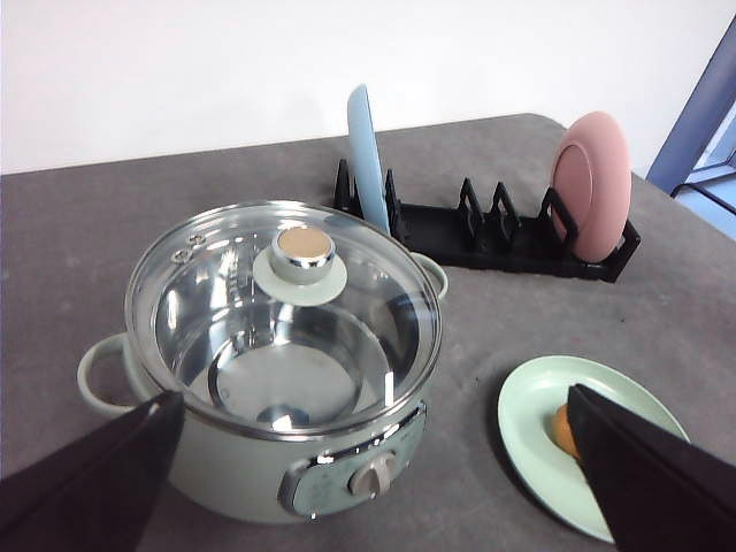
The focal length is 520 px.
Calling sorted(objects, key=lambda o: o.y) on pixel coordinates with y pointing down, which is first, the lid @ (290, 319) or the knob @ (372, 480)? The lid
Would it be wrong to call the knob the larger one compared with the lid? Yes
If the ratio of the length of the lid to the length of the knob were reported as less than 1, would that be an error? Yes
